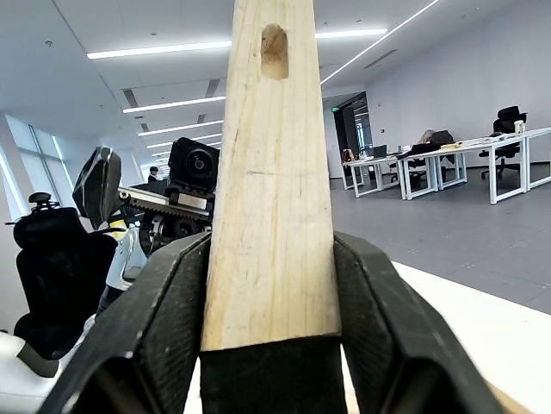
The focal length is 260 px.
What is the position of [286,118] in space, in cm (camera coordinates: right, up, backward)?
(0.5, 3.7, -9.1)

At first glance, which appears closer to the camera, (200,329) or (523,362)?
(200,329)

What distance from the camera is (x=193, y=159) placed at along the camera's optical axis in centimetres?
21.6

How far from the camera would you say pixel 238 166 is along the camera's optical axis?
0.285ft

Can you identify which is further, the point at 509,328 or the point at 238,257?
the point at 509,328

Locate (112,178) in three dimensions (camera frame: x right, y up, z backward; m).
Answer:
(-0.109, 0.031, -0.179)

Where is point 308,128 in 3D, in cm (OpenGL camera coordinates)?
(1.3, 3.4, -9.3)

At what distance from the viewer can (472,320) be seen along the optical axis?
439mm

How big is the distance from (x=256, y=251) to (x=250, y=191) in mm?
20

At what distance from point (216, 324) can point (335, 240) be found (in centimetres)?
4.5

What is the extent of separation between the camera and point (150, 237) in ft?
0.689

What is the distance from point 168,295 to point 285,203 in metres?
0.044

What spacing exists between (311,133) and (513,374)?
1.445ft

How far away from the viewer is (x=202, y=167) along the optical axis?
21.9 cm

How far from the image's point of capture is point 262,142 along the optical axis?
0.290 ft

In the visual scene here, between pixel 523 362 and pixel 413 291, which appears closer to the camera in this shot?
pixel 413 291

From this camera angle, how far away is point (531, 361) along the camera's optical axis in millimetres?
339

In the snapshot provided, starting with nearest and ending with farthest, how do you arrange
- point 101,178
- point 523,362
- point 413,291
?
point 413,291, point 101,178, point 523,362

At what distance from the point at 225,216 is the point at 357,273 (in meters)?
0.043

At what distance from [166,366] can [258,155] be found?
0.065 metres

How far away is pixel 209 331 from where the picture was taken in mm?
74

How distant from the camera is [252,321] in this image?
0.074 m

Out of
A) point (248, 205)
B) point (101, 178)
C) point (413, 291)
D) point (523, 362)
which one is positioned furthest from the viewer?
point (523, 362)
